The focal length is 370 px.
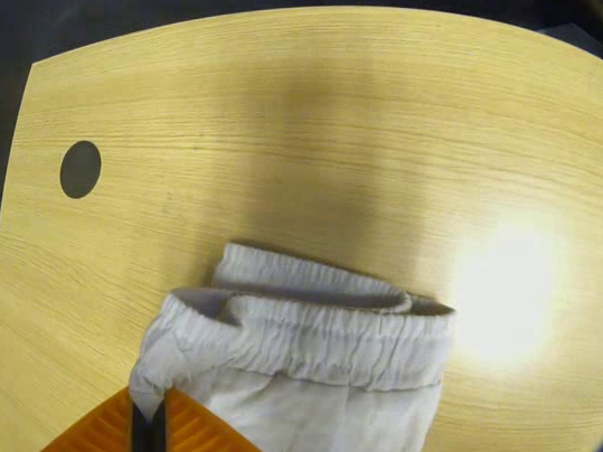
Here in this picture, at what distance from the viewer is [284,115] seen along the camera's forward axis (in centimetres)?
22.2

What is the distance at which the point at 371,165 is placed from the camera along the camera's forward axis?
207 millimetres

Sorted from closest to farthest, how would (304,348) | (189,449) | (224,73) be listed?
(189,449), (304,348), (224,73)

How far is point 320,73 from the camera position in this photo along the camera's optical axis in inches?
8.52

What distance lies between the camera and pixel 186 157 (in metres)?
0.238

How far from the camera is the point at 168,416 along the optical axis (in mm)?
102

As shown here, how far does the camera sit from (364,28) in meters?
0.210

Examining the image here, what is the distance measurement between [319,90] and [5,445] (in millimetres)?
609

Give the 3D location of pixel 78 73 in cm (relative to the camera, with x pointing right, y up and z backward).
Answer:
(-20.2, 18.0, -27.6)

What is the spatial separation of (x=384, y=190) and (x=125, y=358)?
22.9 cm

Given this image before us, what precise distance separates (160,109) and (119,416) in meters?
0.239

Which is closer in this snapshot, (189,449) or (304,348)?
(189,449)

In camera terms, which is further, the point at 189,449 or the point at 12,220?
the point at 12,220

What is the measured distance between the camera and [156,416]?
0.338 ft

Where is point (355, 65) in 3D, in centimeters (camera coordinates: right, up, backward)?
(4.5, 11.2, -21.1)

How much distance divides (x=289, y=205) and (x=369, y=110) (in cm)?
8.4

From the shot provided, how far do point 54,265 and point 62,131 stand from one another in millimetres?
151

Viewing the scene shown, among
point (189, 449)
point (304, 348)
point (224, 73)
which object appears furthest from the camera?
point (224, 73)

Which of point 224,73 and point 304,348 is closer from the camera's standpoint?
point 304,348

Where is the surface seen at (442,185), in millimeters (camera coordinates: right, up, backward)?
(85, 26, -197)

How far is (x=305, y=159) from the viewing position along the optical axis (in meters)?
0.219

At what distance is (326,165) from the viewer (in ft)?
0.708

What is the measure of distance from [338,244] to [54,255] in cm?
25.0
